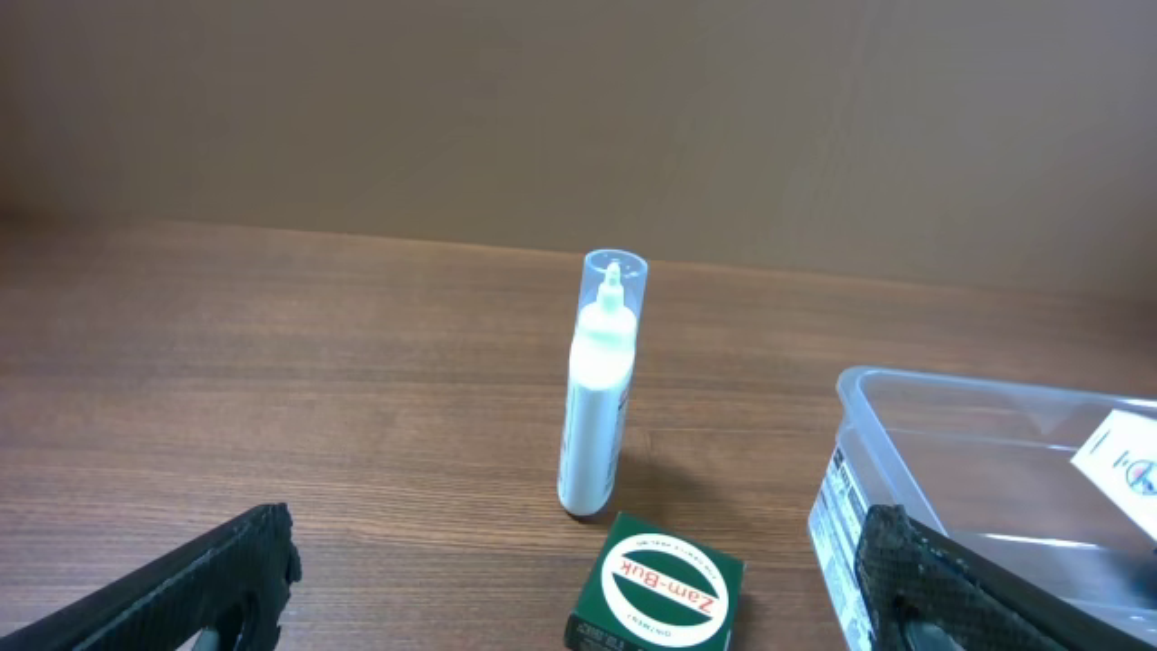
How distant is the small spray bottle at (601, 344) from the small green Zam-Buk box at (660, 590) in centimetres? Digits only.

11.1

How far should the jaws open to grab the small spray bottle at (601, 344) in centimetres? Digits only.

2.9

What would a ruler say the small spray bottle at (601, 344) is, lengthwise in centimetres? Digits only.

14.3

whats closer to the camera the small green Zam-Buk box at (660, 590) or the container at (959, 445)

small green Zam-Buk box

